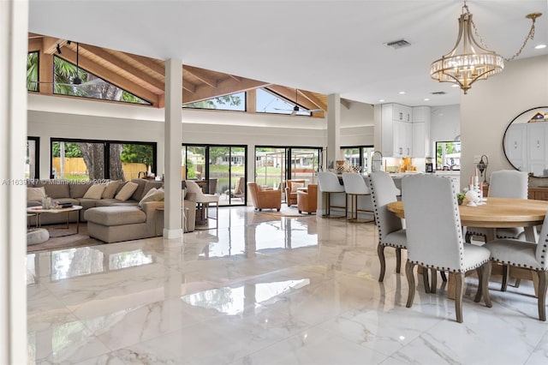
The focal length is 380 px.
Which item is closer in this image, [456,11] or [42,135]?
[456,11]

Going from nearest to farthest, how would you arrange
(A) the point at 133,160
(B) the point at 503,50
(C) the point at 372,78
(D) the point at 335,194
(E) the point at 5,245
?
(E) the point at 5,245 → (B) the point at 503,50 → (C) the point at 372,78 → (D) the point at 335,194 → (A) the point at 133,160

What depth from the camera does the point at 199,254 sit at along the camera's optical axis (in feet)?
16.0

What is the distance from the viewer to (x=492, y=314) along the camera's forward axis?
2.89 metres

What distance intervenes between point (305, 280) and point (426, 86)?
6048mm

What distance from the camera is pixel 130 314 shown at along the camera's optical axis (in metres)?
2.88

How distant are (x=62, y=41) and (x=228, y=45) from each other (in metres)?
5.80

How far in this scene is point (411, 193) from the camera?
2.94 metres

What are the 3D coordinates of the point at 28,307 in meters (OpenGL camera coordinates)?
(-1.98, -1.00, -3.06)

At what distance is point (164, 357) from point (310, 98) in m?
11.0

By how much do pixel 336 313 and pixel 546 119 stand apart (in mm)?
4872

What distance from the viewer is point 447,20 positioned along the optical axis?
14.8 ft

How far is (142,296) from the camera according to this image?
3314 millimetres

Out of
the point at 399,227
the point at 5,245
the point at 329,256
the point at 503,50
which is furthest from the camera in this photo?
the point at 503,50

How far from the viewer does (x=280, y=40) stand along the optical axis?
17.1 ft

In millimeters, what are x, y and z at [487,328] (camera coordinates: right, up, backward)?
(1485, -1015, -2643)

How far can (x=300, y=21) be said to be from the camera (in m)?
4.55

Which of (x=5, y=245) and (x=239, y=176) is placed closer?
(x=5, y=245)

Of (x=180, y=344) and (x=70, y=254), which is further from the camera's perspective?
(x=70, y=254)

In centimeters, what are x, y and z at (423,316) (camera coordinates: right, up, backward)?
(112, -100, -285)

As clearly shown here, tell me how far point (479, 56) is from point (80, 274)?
4729 mm

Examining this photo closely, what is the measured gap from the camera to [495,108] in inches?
241

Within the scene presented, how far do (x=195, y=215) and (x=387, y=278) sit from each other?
431cm
